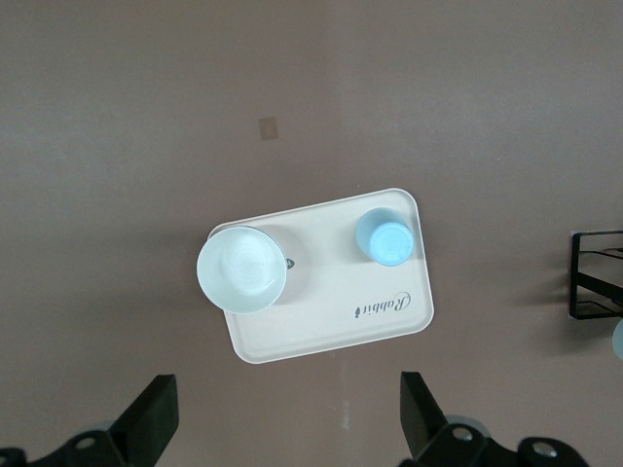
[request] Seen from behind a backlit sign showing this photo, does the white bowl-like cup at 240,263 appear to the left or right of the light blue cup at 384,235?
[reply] right
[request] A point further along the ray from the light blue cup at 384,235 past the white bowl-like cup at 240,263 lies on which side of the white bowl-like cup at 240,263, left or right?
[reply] left
